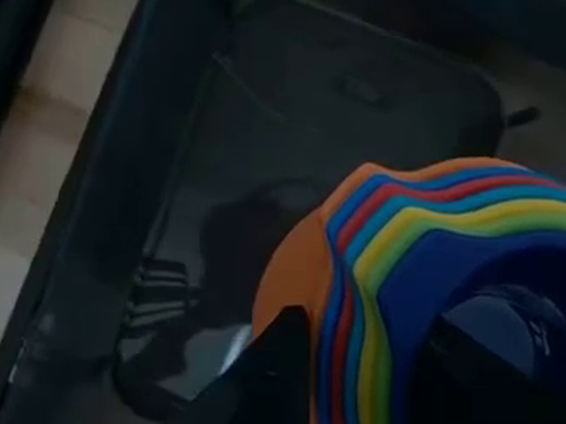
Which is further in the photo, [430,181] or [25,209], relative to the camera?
[25,209]

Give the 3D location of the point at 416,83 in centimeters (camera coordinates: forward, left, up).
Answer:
(23.3, -5.6, 5.3)

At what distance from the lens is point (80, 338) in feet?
0.699

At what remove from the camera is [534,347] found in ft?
0.387

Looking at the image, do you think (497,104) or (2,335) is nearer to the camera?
(2,335)

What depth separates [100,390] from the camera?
0.708 feet

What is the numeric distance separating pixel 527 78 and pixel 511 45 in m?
0.017

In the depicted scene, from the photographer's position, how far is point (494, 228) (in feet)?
0.312

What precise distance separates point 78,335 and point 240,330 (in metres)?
0.061

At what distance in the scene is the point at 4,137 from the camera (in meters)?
0.222

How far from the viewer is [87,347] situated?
21.4 centimetres

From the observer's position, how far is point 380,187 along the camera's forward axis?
0.335ft

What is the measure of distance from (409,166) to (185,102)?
9.4cm

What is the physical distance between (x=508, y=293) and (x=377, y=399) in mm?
46

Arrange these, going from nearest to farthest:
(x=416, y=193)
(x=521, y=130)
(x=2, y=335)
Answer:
(x=416, y=193) → (x=2, y=335) → (x=521, y=130)

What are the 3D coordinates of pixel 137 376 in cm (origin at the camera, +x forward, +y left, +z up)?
(21.6, 5.6, -6.4)

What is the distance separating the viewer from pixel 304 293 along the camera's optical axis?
102 mm

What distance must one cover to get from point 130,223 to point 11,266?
0.048 meters

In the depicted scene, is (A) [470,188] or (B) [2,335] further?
(B) [2,335]

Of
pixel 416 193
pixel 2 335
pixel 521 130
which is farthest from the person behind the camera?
pixel 521 130

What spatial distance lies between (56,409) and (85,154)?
0.097 metres

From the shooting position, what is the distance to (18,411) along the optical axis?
20.4cm

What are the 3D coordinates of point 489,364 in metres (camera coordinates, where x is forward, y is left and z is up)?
(0.077, -0.029, -0.022)
